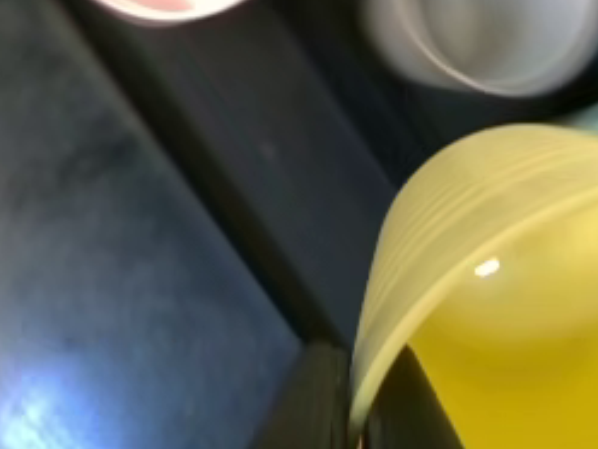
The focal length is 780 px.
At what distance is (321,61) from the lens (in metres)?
0.334

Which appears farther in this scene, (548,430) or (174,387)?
(174,387)

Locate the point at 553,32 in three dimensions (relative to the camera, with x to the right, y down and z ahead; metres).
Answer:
(0.092, -0.069, 0.276)

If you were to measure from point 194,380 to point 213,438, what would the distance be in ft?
0.086

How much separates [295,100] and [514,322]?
0.201 meters

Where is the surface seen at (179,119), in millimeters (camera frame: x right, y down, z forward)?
(-49, -44, 323)

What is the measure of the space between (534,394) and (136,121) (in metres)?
0.216

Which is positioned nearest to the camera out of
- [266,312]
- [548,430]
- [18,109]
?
[548,430]

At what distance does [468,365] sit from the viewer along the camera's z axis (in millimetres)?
153

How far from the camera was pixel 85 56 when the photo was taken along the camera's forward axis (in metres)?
0.312

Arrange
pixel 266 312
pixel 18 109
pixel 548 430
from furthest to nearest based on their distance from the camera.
pixel 266 312 > pixel 18 109 > pixel 548 430

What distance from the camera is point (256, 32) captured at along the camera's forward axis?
1.073ft

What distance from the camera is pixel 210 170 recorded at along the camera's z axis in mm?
328

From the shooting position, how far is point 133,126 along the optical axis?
0.319 m

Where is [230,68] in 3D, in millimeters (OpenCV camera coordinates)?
(-29, -66, 326)

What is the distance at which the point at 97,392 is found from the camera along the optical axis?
0.324 metres

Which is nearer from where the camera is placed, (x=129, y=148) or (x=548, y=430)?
(x=548, y=430)

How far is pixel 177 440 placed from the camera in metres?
0.334

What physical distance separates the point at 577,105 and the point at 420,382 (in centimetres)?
27.7

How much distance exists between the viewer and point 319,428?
0.077 meters

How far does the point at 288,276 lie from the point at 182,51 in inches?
4.13

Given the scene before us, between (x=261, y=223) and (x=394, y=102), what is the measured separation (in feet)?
0.259
